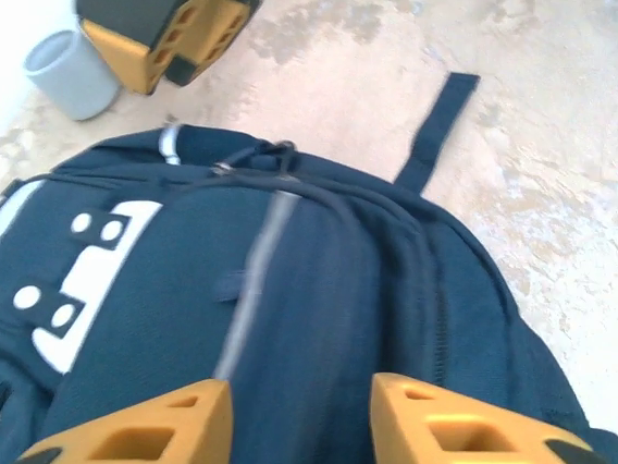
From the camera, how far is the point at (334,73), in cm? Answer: 40.4 cm
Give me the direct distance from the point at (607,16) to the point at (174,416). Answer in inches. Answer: 16.9 in
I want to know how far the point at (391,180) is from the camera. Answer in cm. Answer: 32.7 cm
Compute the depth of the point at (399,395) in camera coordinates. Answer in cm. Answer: 7.8 cm
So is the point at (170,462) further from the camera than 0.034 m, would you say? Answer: yes
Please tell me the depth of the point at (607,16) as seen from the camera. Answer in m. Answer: 0.345 m
